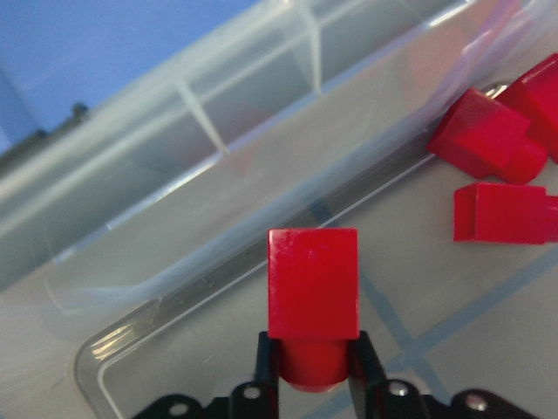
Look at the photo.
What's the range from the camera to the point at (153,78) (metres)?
0.08 m.
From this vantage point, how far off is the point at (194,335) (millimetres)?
241 mm.
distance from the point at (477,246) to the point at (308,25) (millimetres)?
203 mm.
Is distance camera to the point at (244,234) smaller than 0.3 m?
Yes.
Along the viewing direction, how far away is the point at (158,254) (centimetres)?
16 cm.
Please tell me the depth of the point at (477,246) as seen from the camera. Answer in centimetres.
24 cm.
